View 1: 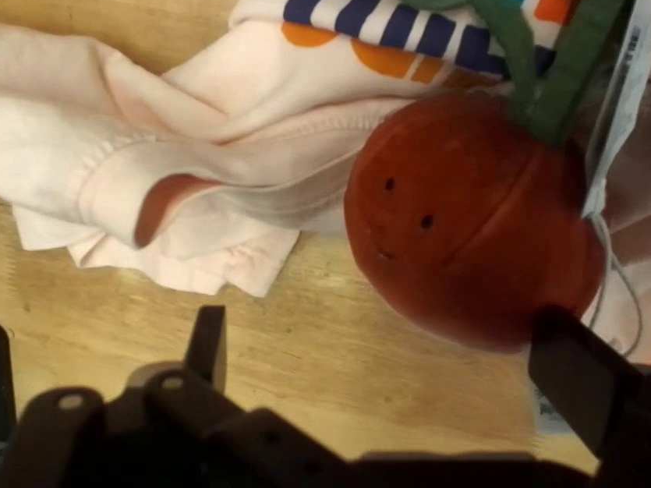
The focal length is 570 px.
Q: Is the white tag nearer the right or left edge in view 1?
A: Right
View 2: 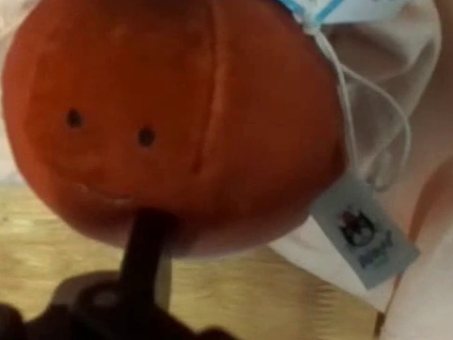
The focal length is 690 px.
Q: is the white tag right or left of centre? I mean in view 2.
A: Right
